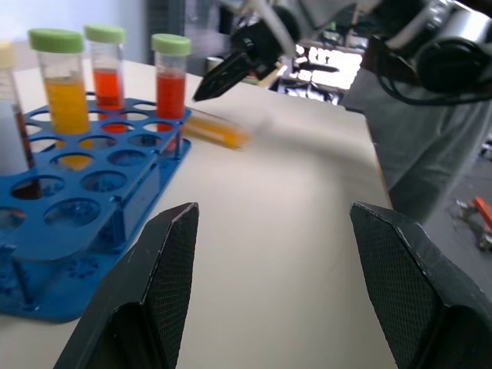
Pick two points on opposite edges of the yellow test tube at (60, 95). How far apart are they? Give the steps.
Actual size ≈ 8.0 cm
Edges: (55, 29), (63, 133)
Size in the image = √((63 - 55)² + (133 - 29)²) = 104 px
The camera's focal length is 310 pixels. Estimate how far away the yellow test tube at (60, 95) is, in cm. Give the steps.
Distance from the camera = focal length · actual size / size in the image = 310 · 8.0 / 104 = 23.8 cm
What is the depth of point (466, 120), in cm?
76.7
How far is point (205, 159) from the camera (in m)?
0.349
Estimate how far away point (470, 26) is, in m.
0.293
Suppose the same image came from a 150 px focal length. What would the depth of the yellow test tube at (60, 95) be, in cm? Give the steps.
Distance from the camera = focal length · actual size / size in the image = 150 · 8.0 / 104 = 11.5 cm
